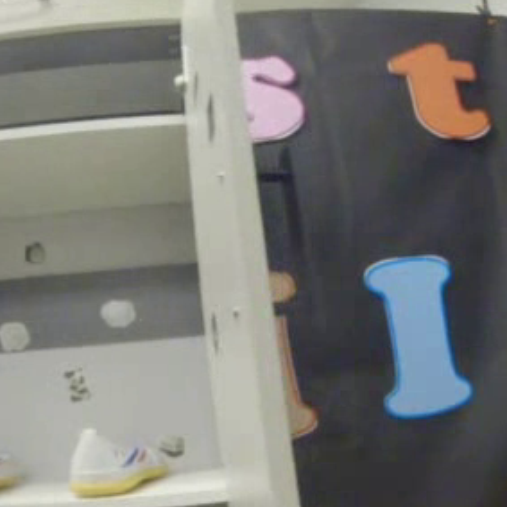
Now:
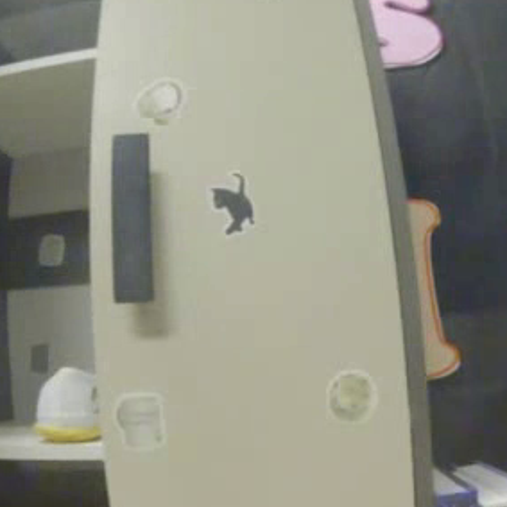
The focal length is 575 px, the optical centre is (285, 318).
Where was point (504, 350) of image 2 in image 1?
[360, 409]
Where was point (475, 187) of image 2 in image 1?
[331, 257]
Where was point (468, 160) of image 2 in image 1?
[324, 230]
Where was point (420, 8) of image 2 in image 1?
[285, 81]
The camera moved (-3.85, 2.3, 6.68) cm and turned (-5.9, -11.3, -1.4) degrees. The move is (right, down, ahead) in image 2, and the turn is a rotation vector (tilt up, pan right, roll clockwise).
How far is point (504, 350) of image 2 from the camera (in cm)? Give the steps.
Match in image 1: (360, 409)
Lens distortion: too large to triangulate
Depth ≈ 88.6 cm
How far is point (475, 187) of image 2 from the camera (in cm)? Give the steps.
Match in image 1: (331, 257)
Lens distortion: too large to triangulate
Depth ≈ 89.9 cm
